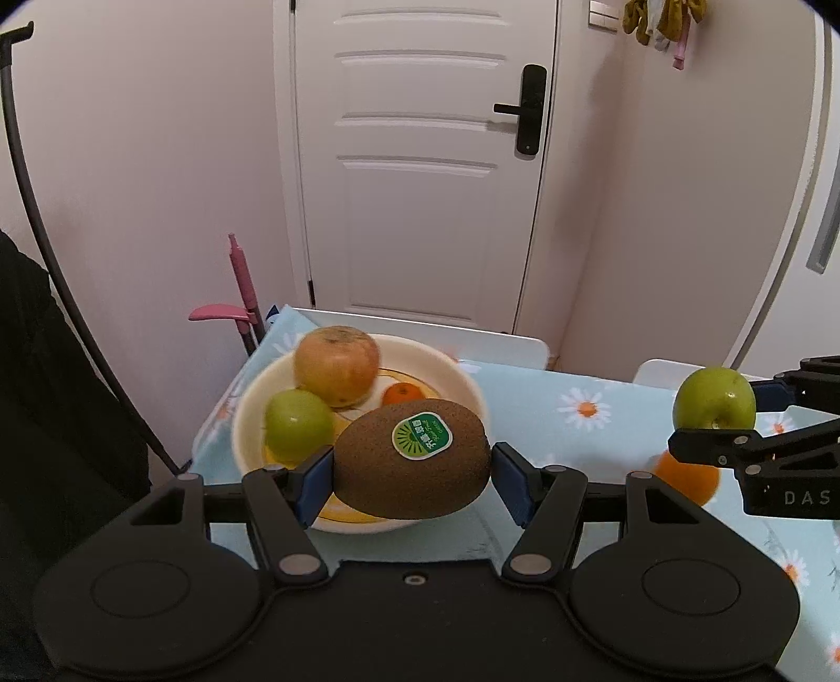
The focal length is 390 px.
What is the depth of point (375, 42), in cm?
84.0
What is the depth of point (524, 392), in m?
0.370
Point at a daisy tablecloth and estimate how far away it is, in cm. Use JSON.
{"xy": [567, 430], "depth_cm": 33.4}
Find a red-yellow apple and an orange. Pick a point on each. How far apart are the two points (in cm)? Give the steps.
Red-yellow apple: pixel (336, 365), depth ~ 30.0 cm
Orange: pixel (685, 478), depth ~ 24.6 cm
Difference in the image plane ~ 28.9 cm
Depth difference = 30.0 - 24.6 = 5.4 cm
Straight-line distance = sqrt(difference in the image plane**2 + depth difference**2) = sqrt(28.9**2 + 5.4**2) = 29.4 cm
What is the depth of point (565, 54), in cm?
76.7
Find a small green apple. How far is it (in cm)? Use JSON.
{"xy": [298, 425], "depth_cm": 27.0}
